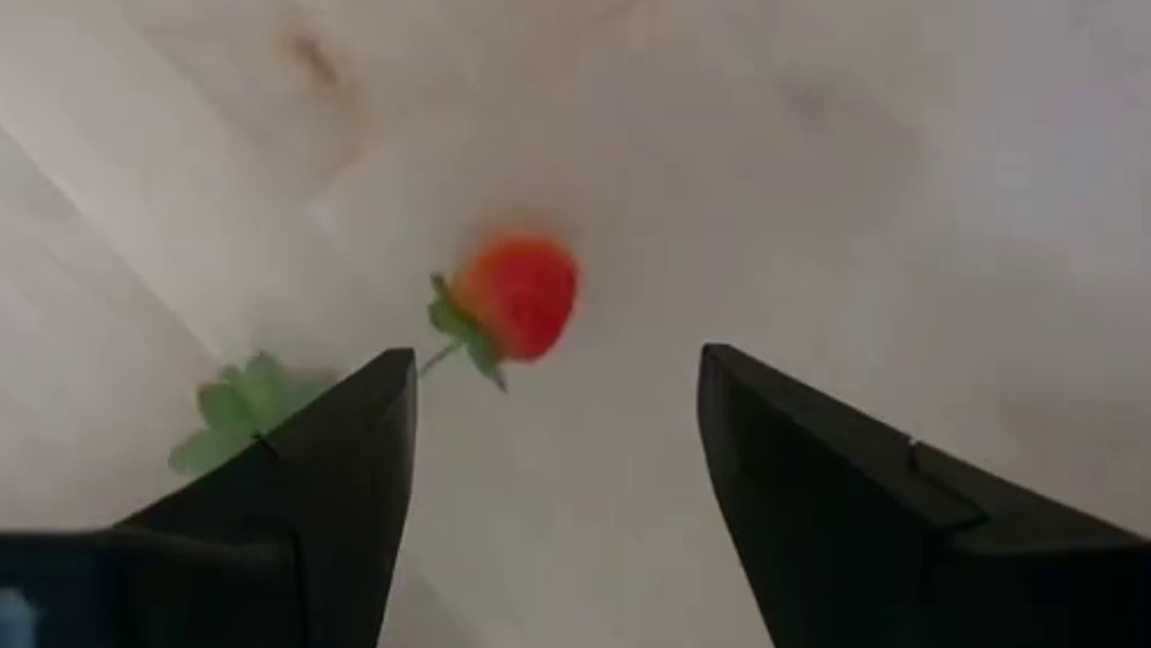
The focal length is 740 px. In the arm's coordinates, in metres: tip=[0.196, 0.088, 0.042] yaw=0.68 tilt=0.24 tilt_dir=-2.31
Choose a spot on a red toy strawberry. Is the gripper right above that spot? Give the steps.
Red toy strawberry: pixel (504, 311)
Spot straight below the gripper: (590, 247)
Error right in the image: about -0.018 m
Error up in the image: about -0.015 m
Image right, in the arm's axes = (cos(yaw), sin(yaw)) = (cos(0.68), sin(0.68)) = (0.778, 0.629)
Image up, in the arm's axes = (-sin(yaw), cos(yaw)) = (-0.629, 0.778)
Move = error right * image right + error up * image up = -0.018 * (0.778, 0.629) + (-0.015) * (-0.629, 0.778) = (-0.005, -0.023) m
Goal = tip + move = (0.196, 0.088) + (-0.005, -0.023) = (0.191, 0.065) m
Distance to move = sqrt((-0.005)^2 + (-0.023)^2) = 0.024 m
Lined up (within 0.02 m)? 0.024 >= 0.02, so no
